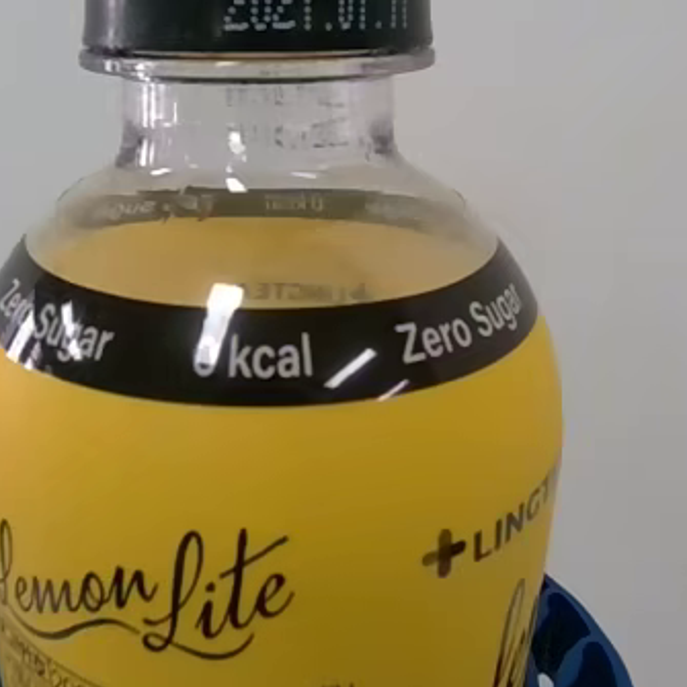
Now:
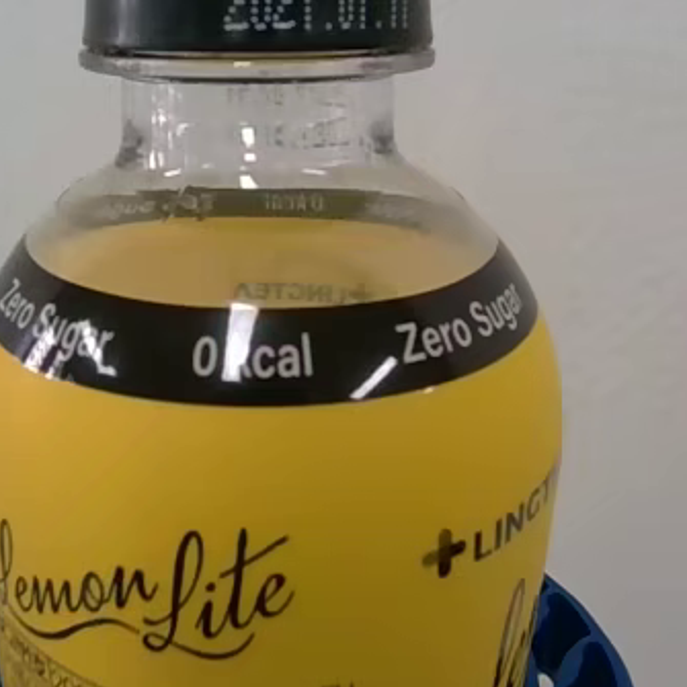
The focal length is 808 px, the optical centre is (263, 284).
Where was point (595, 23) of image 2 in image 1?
out of view
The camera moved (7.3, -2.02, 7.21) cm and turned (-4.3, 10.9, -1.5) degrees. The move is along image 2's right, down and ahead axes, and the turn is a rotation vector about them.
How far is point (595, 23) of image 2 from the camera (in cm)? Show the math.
Same point in image 1: out of view, so can't triangulate
Depth by eye ≈ 17.6 cm
